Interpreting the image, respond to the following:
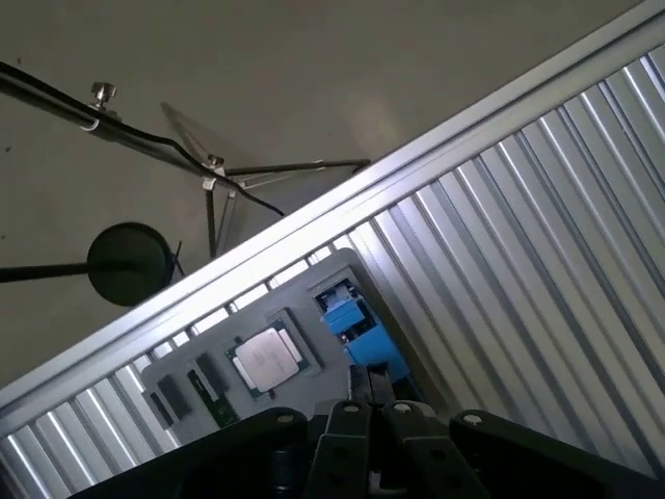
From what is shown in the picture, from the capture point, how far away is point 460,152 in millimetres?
352

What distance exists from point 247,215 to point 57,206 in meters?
0.529

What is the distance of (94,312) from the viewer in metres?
1.106

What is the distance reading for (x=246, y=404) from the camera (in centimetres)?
32.9

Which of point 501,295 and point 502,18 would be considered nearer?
point 501,295

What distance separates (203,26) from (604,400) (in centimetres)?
127.5

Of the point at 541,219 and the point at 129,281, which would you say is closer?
the point at 541,219

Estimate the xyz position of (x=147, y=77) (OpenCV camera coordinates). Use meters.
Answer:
(-0.523, -0.502, 1.152)

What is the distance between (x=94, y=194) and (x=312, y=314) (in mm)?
1036

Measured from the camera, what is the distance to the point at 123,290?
41.87 inches

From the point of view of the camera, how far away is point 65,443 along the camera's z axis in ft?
1.122

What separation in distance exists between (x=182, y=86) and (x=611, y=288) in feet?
3.782

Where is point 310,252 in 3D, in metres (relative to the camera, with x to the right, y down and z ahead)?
(-0.019, -0.003, 0.350)

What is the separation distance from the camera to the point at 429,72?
114.1cm

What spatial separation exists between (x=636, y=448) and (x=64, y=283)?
1254mm

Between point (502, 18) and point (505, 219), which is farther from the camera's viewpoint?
point (502, 18)

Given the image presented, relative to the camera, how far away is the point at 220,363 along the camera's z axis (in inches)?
13.00

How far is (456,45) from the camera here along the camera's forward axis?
1.144 m

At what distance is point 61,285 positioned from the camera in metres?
1.113

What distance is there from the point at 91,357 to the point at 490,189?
36.9 centimetres

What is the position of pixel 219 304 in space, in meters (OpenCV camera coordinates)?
(-0.095, 0.041, 0.347)
